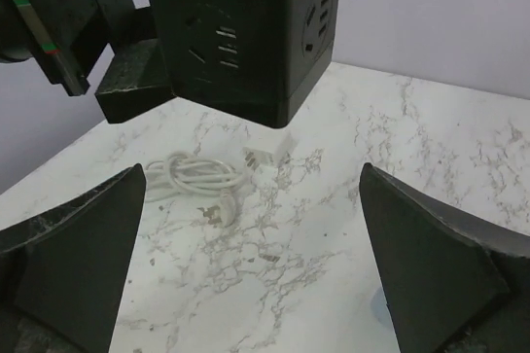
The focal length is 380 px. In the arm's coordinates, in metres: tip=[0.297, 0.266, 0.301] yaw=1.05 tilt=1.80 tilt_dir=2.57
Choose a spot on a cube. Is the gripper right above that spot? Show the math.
Cube: at (249, 17)
Spot straight below the gripper: below the picture
Gap right in the picture ≈ 0.011 m
Gap up in the picture ≈ 0.017 m
Picture right, in the arm's axes = (cos(yaw), sin(yaw)) = (cos(1.05), sin(1.05)) = (0.498, 0.867)
Picture up, in the arm's axes = (-sin(yaw), cos(yaw)) = (-0.867, 0.498)
Move = gap right × picture right + gap up × picture up = 0.011 × (0.498, 0.867) + 0.017 × (-0.867, 0.498) = (-0.009, 0.018) m
Goal = tip + move = (0.297, 0.266) + (-0.009, 0.018) = (0.288, 0.284) m
Distance to move = √((-0.009)² + 0.018²) = 0.02012 m
Lined up (within 0.02 m)? 0.02012 ≥ 0.02, so no
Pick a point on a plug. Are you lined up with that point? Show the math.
Plug: at (224, 210)
Spot straight below the gripper: below the picture
Gap right in the picture ≈ -0.089 m
Gap up in the picture ≈ 0.214 m
Picture right, in the arm's axes = (cos(yaw), sin(yaw)) = (cos(1.05), sin(1.05)) = (0.498, 0.867)
Picture up, in the arm's axes = (-sin(yaw), cos(yaw)) = (-0.867, 0.498)
Move = gap right × picture right + gap up × picture up = -0.089 × (0.498, 0.867) + 0.214 × (-0.867, 0.498) = (-0.230, 0.029) m
Goal = tip + move = (0.297, 0.266) + (-0.230, 0.029) = (0.067, 0.295) m
Distance to move = √((-0.230)² + 0.029²) = 0.232 m
Lined up (within 0.02 m)? 0.232 ≥ 0.02, so no
